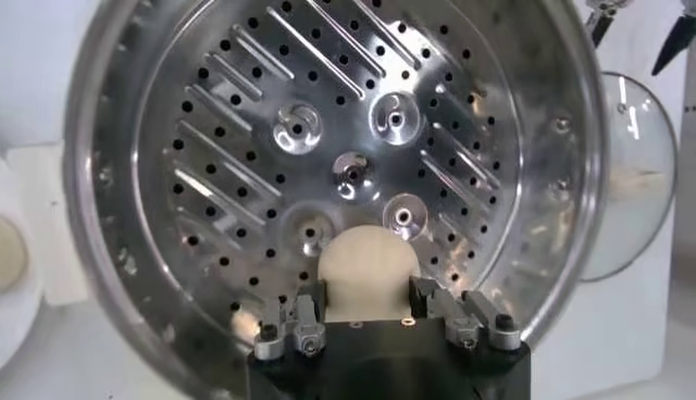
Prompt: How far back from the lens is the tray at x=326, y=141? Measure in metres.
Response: 0.250m

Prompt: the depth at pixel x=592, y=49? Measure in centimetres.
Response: 21.0cm

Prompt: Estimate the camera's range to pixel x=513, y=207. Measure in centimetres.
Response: 28.6cm

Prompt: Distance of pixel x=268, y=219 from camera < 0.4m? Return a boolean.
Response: true

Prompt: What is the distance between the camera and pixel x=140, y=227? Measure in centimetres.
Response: 21.3cm

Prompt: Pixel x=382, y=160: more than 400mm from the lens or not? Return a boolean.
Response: false

